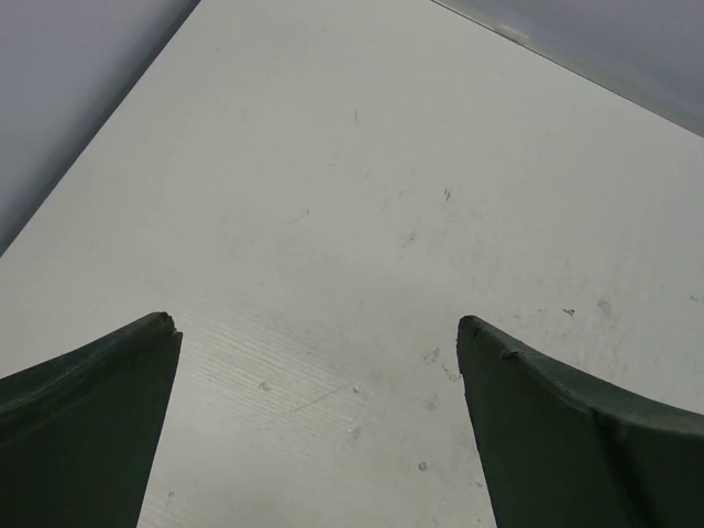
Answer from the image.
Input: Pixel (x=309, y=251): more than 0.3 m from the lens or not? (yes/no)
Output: Yes.
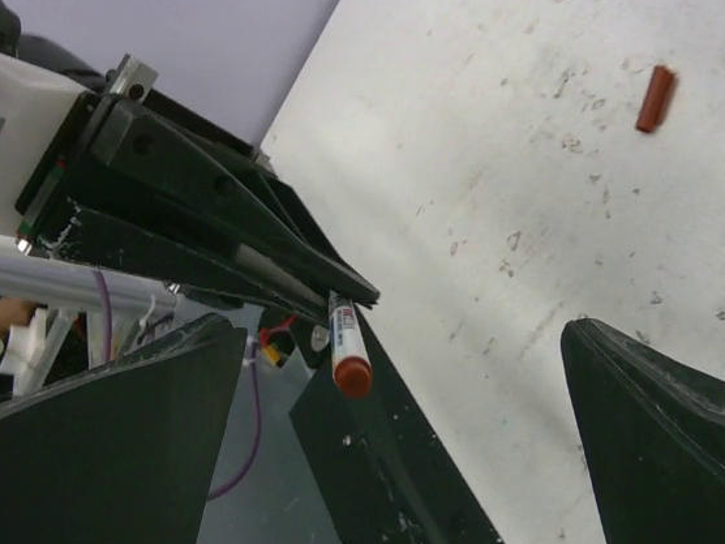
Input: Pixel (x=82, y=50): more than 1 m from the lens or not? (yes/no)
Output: No.
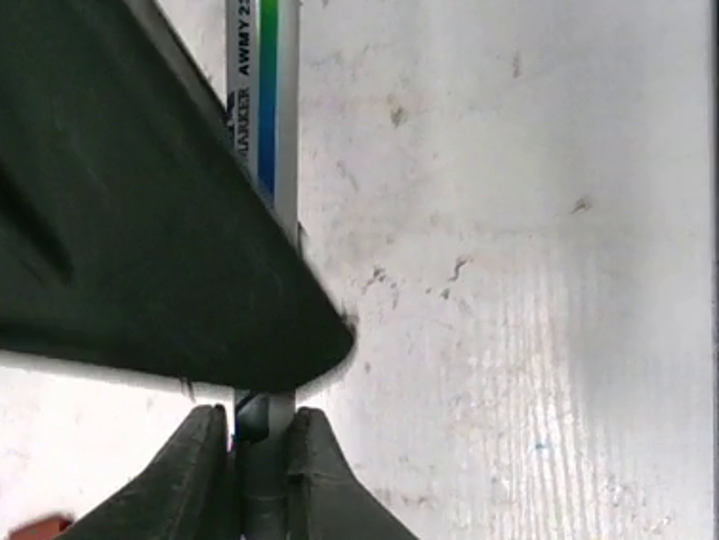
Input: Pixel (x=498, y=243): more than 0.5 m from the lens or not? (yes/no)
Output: No.
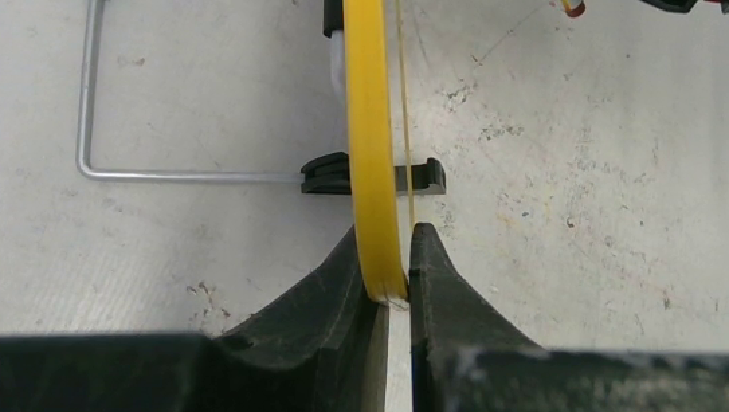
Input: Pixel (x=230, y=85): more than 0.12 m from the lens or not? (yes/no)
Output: Yes.
